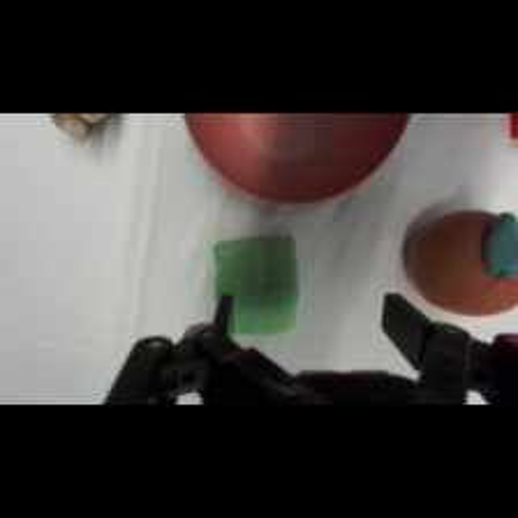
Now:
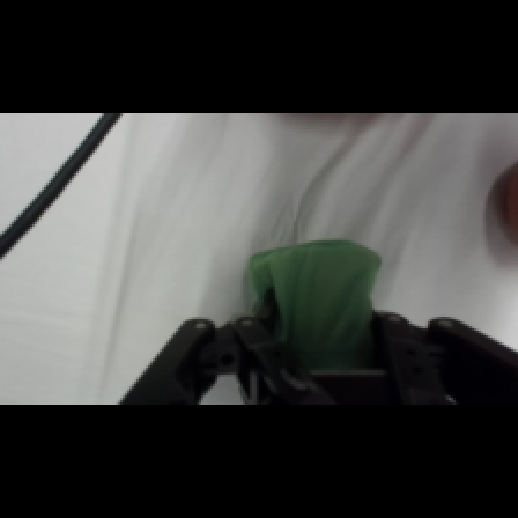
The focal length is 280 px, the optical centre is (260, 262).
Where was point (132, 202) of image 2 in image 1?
[132, 263]
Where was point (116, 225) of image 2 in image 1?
[121, 280]
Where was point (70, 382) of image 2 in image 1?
[97, 389]
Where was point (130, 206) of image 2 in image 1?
[130, 267]
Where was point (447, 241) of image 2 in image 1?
[368, 286]
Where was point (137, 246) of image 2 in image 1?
[138, 295]
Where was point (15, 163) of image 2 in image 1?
[42, 238]
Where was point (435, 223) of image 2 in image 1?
[359, 273]
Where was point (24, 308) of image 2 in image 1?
[59, 340]
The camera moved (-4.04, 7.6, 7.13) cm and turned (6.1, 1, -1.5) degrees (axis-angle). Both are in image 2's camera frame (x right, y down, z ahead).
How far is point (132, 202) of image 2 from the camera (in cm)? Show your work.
Match in image 1: (132, 263)
Lens distortion: small
Without the rotation = (132, 263) rotated by (-6.1, -1, 1.5) degrees = (125, 290)
Shift in y = 290 - 202 = 88 px
Pixels from centre = 290 - 262 = 28 px
Depth = (focal length · move down - pixels from centre · move ahead) / shift = (280 · 7.6 - 28 · 7.13) / 88 = (2128 - 199.64) / 88 = 1928.36 / 88 = 21.9 cm
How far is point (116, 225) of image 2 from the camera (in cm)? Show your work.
Match in image 1: (121, 280)
Lens distortion: small
Without the rotation = (121, 280) rotated by (-6.1, -1, 1.5) degrees = (112, 307)
Shift in y = 307 - 225 = 82 px
Pixels from centre = 307 - 262 = 45 px
Depth = (focal length · move down - pixels from centre · move ahead) / shift = (280 · 7.6 - 45 · 7.13) / 82 = (2128 - 320.85) / 82 = 1807.15 / 82 = 22.0 cm
